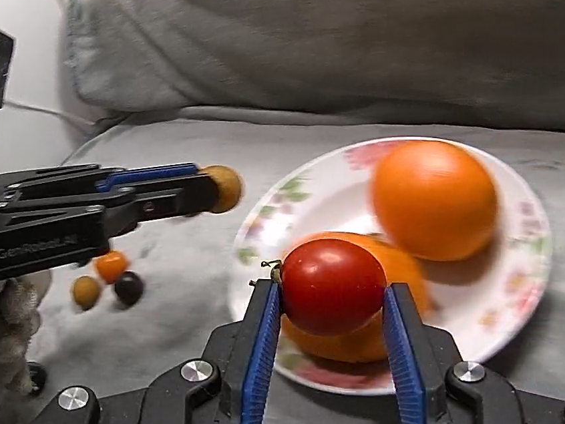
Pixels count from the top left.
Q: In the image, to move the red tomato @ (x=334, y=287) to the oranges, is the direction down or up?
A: Up
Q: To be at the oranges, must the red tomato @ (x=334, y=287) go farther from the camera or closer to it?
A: Farther
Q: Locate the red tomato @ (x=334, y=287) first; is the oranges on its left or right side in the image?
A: Right
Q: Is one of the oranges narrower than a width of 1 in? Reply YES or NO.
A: NO
